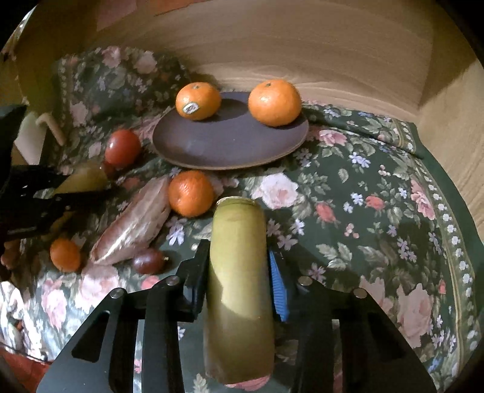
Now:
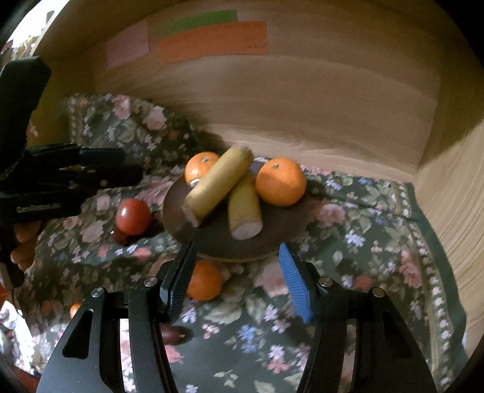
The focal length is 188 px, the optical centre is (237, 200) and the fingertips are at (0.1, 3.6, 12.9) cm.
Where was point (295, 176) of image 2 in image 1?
[289, 93]
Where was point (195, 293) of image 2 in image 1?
[183, 209]
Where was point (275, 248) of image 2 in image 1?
[272, 156]
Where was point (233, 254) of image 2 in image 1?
[224, 164]
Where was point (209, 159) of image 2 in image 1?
[201, 85]
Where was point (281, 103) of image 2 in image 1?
[272, 39]
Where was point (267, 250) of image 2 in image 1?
[264, 159]
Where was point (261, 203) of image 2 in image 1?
[256, 122]
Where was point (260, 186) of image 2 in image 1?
[254, 105]
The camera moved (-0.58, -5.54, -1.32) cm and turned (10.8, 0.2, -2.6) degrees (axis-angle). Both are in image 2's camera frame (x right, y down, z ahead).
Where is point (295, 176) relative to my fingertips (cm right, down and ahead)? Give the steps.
Match in image 1: (289, 93)
Lens distortion: too large to triangulate
Estimated depth ≈ 21.5 cm
Right of the camera ≈ 6.9 cm
Down from the camera ≈ -2.8 cm
From the fingertips = (right, down, depth) - fingertips = (6.9, -2.8, 21.5) - (0.1, 3.6, 12.9) = (6.8, -6.4, 8.6) cm
Would the fingertips close on that exact spot? no
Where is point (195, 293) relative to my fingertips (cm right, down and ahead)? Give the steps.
Match in image 1: (183, 209)
Lens distortion: too large to triangulate
Estimated depth ≈ 14.7 cm
Right of the camera ≈ -3.7 cm
Down from the camera ≈ 8.2 cm
From the fingertips = (right, down, depth) - fingertips = (-3.7, 8.2, 14.7) - (0.1, 3.6, 12.9) = (-3.8, 4.6, 1.8) cm
Would the fingertips close on that exact spot? no
